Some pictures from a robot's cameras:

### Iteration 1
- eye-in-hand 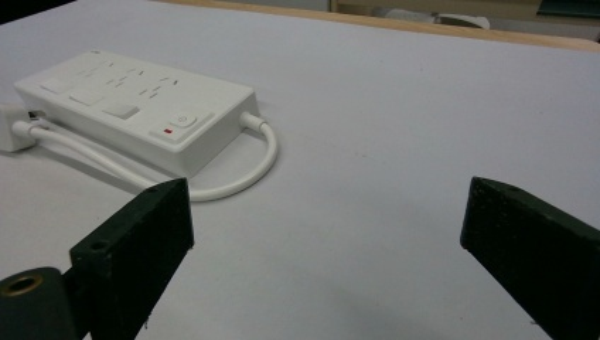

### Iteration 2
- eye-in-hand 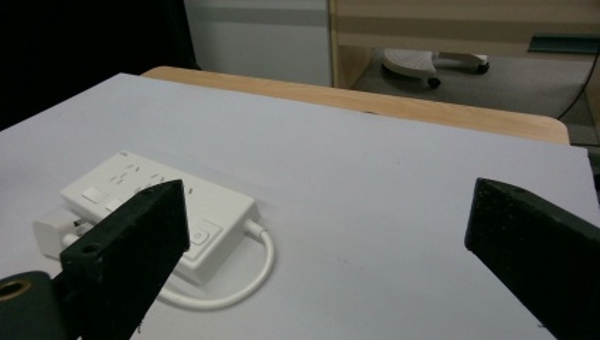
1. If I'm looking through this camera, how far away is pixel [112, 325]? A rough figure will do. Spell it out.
six centimetres
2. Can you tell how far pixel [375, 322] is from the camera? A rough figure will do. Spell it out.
twenty-two centimetres
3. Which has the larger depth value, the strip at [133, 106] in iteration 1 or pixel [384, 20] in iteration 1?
pixel [384, 20] in iteration 1
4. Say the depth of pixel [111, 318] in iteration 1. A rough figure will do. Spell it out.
six centimetres
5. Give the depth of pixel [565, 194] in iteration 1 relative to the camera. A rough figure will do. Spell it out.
eighteen centimetres
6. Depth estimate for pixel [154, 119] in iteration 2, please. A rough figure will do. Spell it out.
forty-nine centimetres
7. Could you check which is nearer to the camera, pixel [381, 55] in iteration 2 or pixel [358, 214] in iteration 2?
pixel [358, 214] in iteration 2
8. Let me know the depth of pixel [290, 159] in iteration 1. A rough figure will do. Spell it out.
twenty-two centimetres
